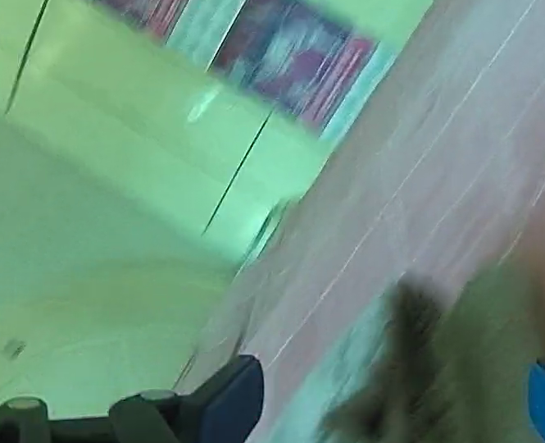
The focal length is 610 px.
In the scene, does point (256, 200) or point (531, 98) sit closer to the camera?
point (531, 98)

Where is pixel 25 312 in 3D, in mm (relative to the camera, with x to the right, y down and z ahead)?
(-728, 254, 1686)

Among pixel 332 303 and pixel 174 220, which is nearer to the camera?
pixel 332 303

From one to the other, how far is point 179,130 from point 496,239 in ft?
6.548

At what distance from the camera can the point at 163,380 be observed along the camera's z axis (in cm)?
173.9

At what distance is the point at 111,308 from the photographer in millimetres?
1872

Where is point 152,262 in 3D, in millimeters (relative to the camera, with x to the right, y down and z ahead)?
(-424, 139, 2144)

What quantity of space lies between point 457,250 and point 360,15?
169.9cm

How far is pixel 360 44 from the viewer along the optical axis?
6.450 feet

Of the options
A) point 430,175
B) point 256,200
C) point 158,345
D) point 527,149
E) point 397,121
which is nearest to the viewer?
point 527,149

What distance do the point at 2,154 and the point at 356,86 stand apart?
1.336 meters

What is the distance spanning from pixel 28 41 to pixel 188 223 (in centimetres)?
95.8

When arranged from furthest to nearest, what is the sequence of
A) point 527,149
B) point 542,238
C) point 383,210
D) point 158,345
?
point 158,345 > point 383,210 > point 527,149 > point 542,238

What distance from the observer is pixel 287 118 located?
2.131 m

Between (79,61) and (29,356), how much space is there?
1122 mm

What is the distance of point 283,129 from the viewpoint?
215.5cm

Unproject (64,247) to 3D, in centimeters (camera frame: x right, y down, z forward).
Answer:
(-70.2, 8.2, 198.5)

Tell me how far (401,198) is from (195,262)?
1710mm

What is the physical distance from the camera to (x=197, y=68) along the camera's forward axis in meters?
2.115

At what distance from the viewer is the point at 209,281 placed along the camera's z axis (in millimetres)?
2195

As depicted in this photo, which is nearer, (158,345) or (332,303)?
(332,303)

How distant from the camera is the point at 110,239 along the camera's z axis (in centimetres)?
214.1

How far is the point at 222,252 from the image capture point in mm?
2426
